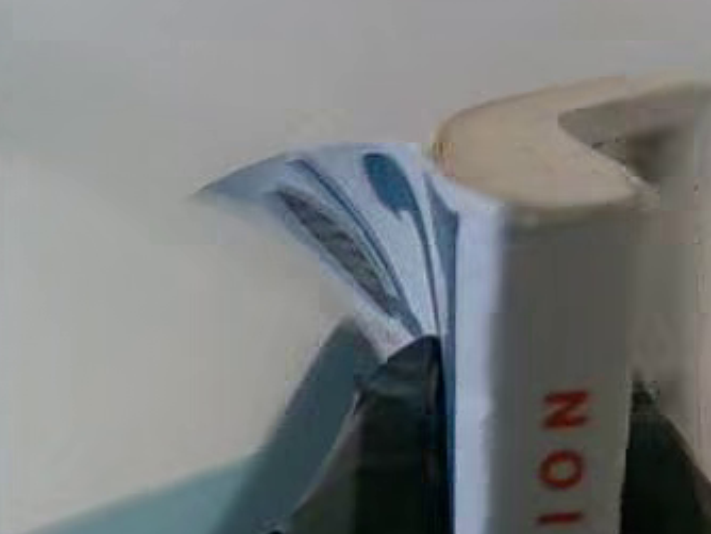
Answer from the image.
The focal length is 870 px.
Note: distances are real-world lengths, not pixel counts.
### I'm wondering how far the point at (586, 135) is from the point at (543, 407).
Approximately 2.9 cm.

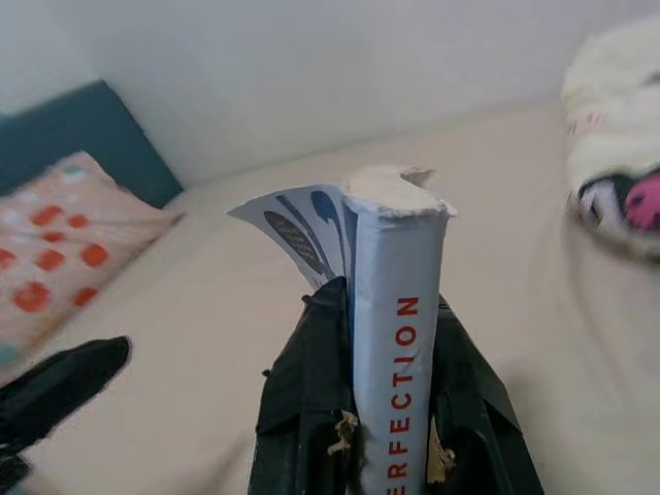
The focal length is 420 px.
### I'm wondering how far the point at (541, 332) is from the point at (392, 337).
Approximately 33.0 cm.

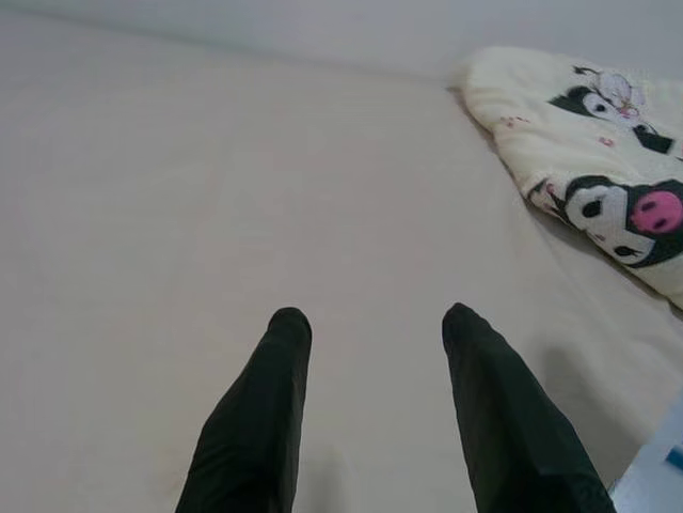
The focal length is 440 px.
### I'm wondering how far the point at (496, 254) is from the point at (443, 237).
Approximately 5.6 cm.

